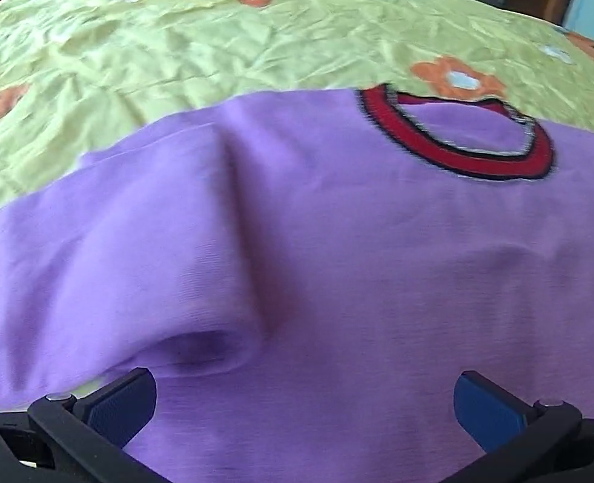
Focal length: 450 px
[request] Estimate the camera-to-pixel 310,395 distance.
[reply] Around 17.3 centimeters
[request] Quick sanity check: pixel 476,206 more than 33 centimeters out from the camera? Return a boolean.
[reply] False
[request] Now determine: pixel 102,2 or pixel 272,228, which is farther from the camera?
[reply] Pixel 102,2
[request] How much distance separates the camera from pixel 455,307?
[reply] Around 20.8 centimeters
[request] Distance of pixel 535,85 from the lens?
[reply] Around 42.2 centimeters
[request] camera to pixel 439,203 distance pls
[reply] Around 25.7 centimeters
